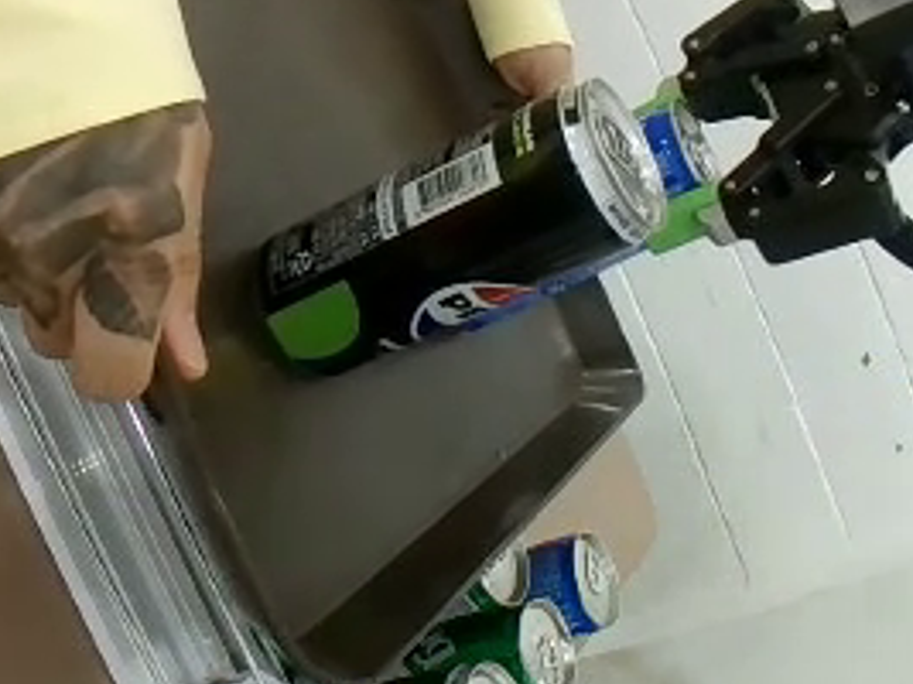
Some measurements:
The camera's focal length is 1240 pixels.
Please check if the can located at x=453, y=241's width goes beyond 4 cm.
Answer:
yes
So which is further, the tray or the can located at x=453, y=241? Reply in plain English.
Answer:
The tray.
Can u tell how long the can located at x=453, y=241 is
Reply in plain English.
Answer:
15.3 cm end to end.
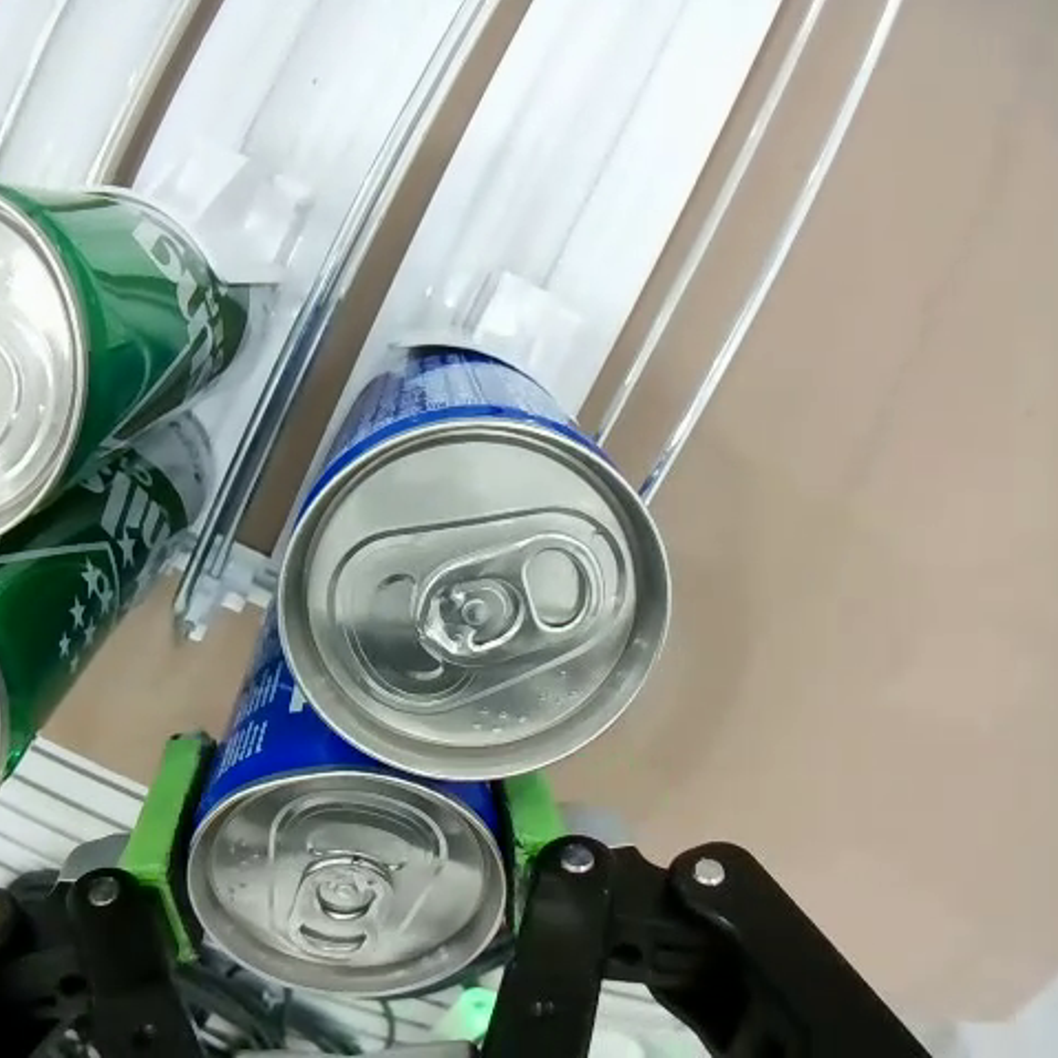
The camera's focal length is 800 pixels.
Please check if the blue can located at x=473, y=599's width goes beyond 2 cm.
Answer:
yes
